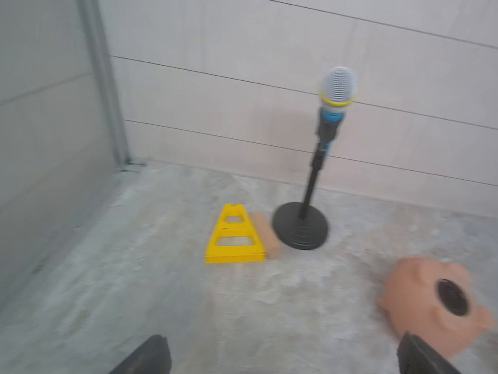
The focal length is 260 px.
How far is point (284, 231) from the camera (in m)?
0.461
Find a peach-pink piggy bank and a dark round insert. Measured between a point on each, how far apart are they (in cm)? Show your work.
Peach-pink piggy bank: pixel (429, 303), depth ≈ 30.6 cm
Dark round insert: pixel (452, 297), depth ≈ 31.5 cm
Difference in the image plane ≈ 3.3 cm
Depth difference = 31.5 − 30.6 = 0.9 cm
Straight-line distance = √(difference in the image plane² + depth difference²) = √(3.3² + 0.9²) = 3.4 cm
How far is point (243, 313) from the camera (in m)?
0.350
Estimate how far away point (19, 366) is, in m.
0.272
